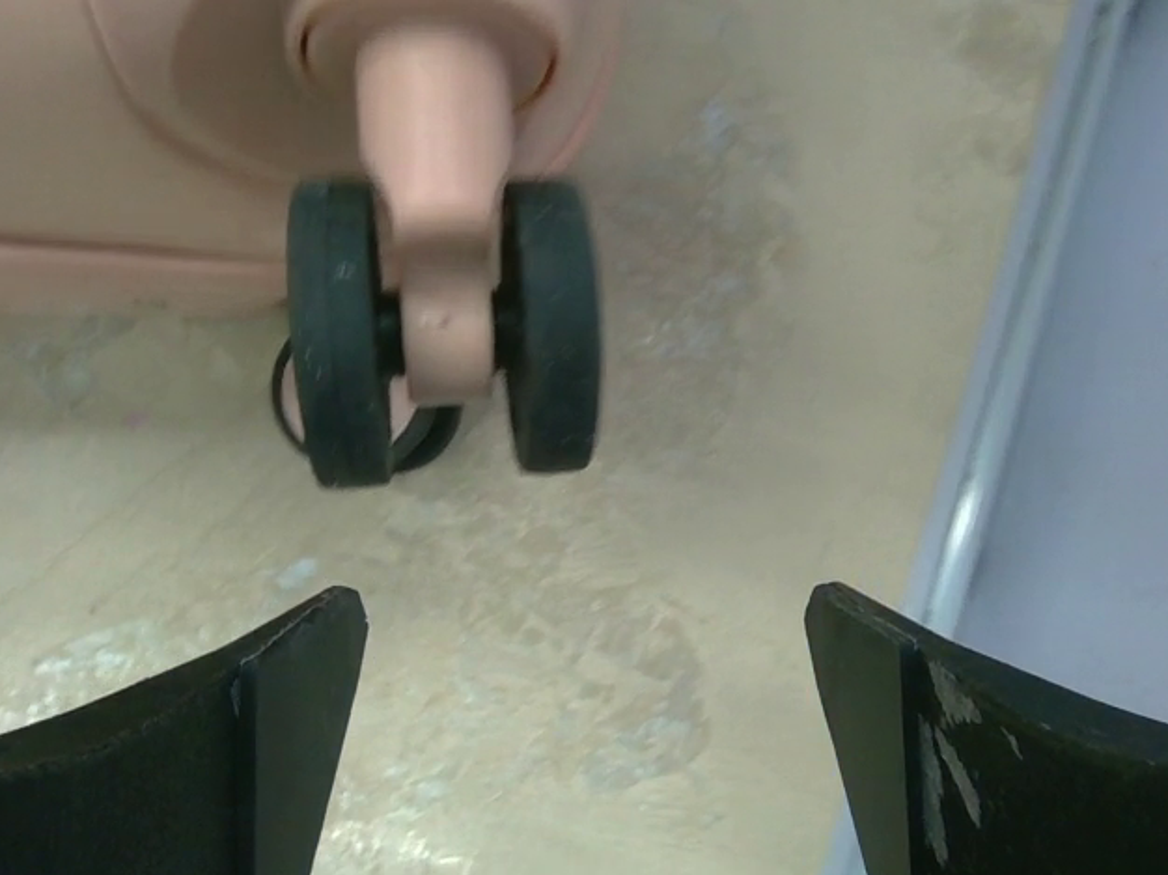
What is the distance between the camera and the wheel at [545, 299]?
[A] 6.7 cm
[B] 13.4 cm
[B]
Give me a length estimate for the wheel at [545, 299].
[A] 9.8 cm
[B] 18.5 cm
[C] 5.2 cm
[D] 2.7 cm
[C]
